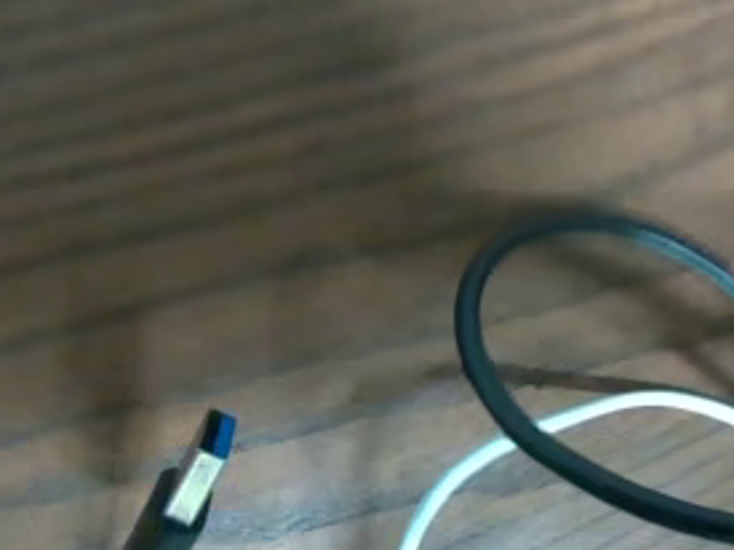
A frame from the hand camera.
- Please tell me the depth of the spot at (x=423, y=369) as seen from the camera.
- about 16.7 centimetres
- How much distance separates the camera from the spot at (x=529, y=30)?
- about 17.7 centimetres
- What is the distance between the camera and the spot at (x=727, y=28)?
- about 18.6 centimetres
